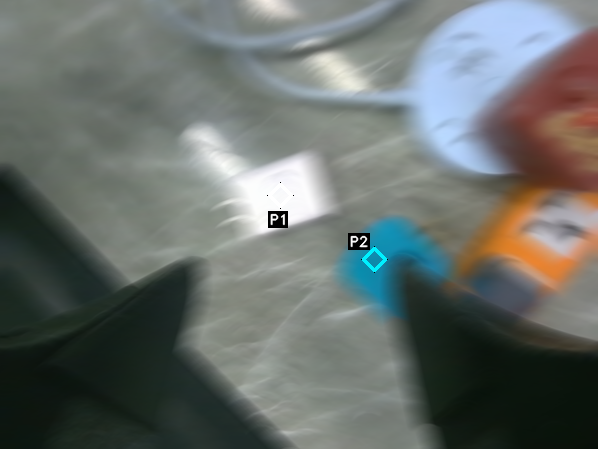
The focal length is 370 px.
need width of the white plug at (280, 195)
2.3 in
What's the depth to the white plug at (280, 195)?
9.7 in
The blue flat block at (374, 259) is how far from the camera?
10.0 in
